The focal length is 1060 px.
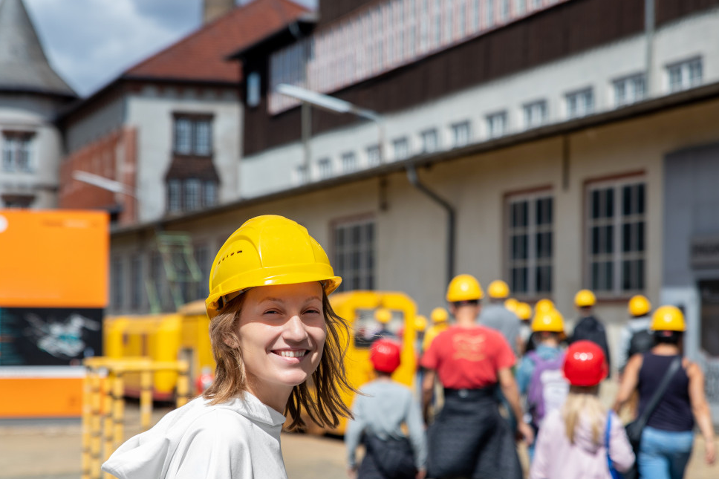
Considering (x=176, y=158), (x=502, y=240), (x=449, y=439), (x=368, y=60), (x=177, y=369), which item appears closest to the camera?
(x=449, y=439)

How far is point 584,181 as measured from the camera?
706 inches

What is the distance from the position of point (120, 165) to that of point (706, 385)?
130ft

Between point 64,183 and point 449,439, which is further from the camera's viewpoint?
point 64,183

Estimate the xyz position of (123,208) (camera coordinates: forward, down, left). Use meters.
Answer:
(50.75, -1.48, 11.22)

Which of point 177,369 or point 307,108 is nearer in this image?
point 177,369

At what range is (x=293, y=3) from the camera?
56.6m

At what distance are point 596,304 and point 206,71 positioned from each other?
37.3 metres

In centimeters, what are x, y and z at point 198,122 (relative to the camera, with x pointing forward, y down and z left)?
(5143, -565, 774)

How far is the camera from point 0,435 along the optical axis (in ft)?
53.4

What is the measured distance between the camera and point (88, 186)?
55.5 metres

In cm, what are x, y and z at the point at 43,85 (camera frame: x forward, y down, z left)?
(6363, -910, 1872)

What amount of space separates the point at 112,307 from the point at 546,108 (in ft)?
87.5

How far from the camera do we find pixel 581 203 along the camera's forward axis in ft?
58.9

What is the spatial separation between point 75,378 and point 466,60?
40.9ft

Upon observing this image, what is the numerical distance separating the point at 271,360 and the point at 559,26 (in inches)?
817

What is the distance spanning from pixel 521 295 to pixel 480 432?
12350mm

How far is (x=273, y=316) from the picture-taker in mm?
2117

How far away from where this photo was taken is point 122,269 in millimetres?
42720

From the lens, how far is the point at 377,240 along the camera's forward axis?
79.3 feet

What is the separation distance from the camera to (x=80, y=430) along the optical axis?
17.1m

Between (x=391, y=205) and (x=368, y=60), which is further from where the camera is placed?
(x=368, y=60)

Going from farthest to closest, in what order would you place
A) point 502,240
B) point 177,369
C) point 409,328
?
point 502,240 > point 409,328 > point 177,369
